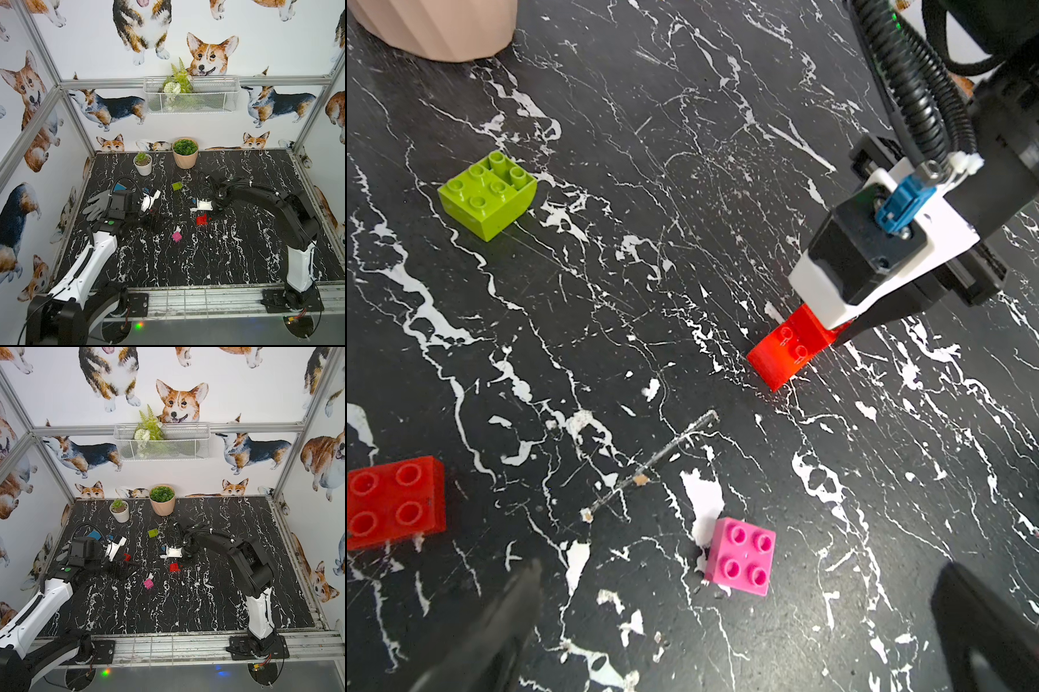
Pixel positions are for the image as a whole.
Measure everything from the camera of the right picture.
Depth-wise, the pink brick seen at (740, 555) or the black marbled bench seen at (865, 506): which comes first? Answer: pink brick
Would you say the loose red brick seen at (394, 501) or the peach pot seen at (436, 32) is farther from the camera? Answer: peach pot
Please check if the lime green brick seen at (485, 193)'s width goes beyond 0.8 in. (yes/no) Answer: Yes
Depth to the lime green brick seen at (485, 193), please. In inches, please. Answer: 10.0
